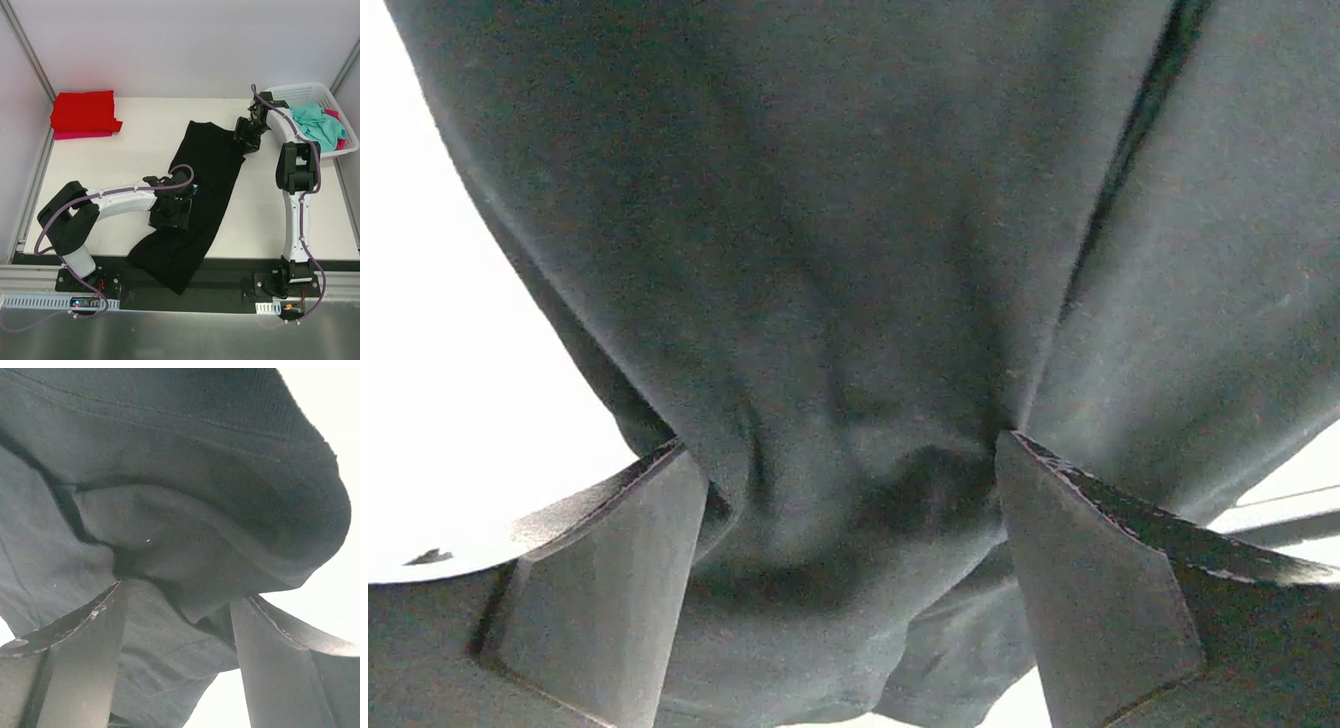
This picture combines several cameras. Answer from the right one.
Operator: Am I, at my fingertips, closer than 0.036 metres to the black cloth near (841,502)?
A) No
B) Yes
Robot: B) Yes
